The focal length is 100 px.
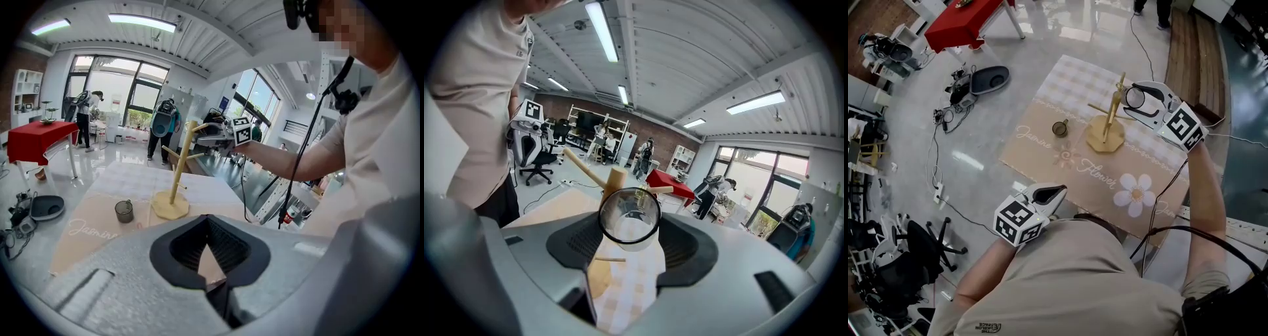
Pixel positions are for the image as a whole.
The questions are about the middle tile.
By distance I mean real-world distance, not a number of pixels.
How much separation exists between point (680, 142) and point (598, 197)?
4.498 metres

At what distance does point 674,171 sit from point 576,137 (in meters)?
4.882

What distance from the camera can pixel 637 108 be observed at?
4.385 m

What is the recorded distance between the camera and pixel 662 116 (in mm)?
4342

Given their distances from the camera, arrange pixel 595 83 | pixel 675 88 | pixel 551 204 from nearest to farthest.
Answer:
pixel 551 204, pixel 675 88, pixel 595 83

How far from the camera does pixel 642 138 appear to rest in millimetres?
4749

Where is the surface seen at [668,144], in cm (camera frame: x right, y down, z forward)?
(176.2, -105.7, 467.9)

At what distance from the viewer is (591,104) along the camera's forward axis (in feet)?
14.418

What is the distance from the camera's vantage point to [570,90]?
3.849 m

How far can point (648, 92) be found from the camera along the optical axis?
107.31 inches

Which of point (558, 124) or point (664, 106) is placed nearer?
point (558, 124)

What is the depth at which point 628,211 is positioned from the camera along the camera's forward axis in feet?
0.337

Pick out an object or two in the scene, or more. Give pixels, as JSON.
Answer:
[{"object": "clear cup", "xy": [629, 220]}]

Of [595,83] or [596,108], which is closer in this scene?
[595,83]

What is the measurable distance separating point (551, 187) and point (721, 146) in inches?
227.68

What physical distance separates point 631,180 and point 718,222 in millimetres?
2865

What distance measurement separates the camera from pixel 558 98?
13.955 ft

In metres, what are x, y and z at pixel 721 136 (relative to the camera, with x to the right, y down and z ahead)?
(3.643, -1.194, 3.152)
